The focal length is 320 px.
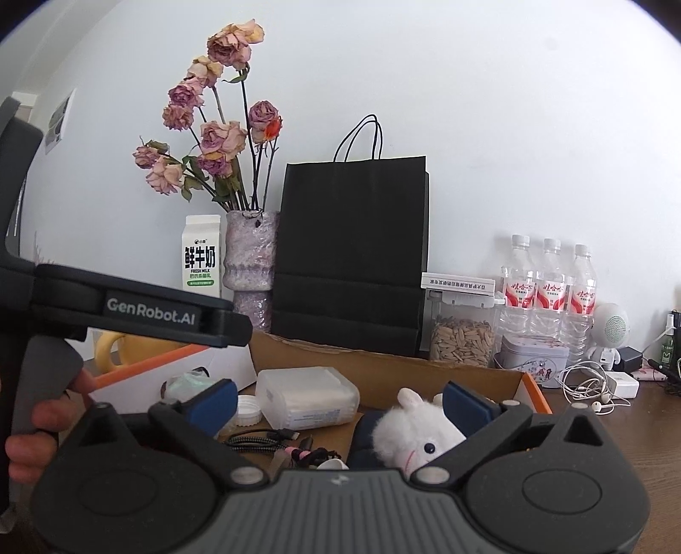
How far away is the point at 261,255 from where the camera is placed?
55.1cm

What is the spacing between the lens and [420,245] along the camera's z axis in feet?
1.466

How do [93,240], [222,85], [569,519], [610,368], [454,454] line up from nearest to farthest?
1. [569,519]
2. [454,454]
3. [610,368]
4. [222,85]
5. [93,240]

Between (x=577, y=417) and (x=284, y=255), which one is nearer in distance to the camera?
(x=577, y=417)

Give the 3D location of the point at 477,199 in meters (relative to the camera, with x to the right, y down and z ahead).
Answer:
(0.248, -0.197, 0.515)

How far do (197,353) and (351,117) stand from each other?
1.764 feet

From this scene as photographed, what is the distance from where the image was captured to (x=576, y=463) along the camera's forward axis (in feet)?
0.158

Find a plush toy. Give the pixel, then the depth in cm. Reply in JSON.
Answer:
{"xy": [414, 431], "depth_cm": 17.3}

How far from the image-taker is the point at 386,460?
174 mm

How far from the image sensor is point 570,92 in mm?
400

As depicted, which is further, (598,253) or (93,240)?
(93,240)

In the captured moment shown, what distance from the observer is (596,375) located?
363 mm

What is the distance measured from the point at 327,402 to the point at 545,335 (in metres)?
0.401

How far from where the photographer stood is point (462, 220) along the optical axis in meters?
0.531

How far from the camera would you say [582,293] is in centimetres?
42.6

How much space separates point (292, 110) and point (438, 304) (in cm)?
52.7

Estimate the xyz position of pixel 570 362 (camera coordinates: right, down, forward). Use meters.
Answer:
(0.402, 0.096, 0.444)

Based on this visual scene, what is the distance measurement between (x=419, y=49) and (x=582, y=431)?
72.9 centimetres
